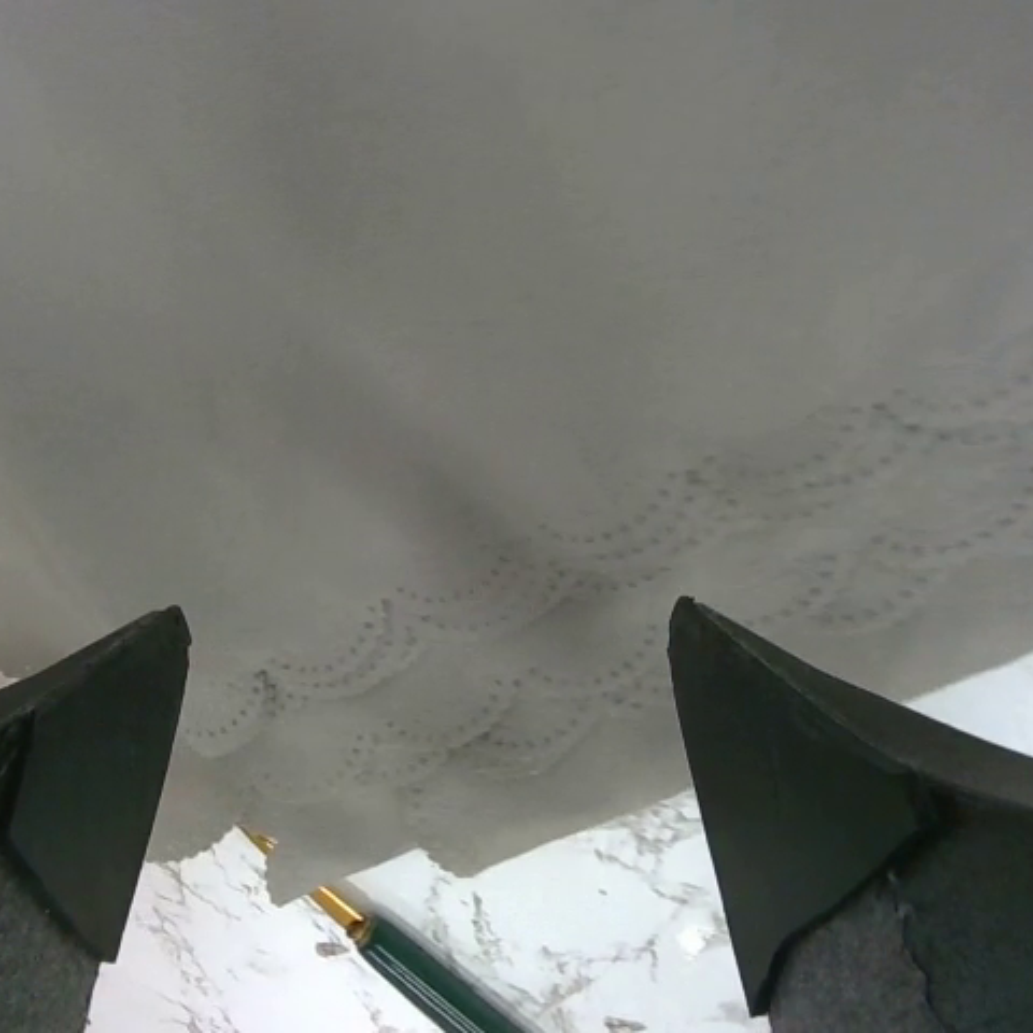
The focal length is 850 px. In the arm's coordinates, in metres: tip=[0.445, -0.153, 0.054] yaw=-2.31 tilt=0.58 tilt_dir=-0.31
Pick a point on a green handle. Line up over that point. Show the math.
Green handle: at (425, 991)
Where the gripper would land: (474, 544)
Offset right in the picture ≈ -0.012 m
Offset up in the picture ≈ -0.133 m
Picture right, in the arm's axes = (cos(yaw), sin(yaw)) = (cos(-2.31), sin(-2.31)) = (-0.674, -0.739)
Picture up, in the arm's axes = (-sin(yaw), cos(yaw)) = (0.739, -0.674)
Move = offset right · picture right + offset up · picture up = -0.012 · (-0.674, -0.739) + (-0.133) · (0.739, -0.674) = (-0.090, 0.099) m
Target = tip + move = (0.445, -0.153) + (-0.090, 0.099) = (0.355, -0.054) m
Length of the move = √((-0.090)² + 0.099²) = 0.134 m
Lined up before moving (within 0.02 m)? 0.134 ≥ 0.02, so no
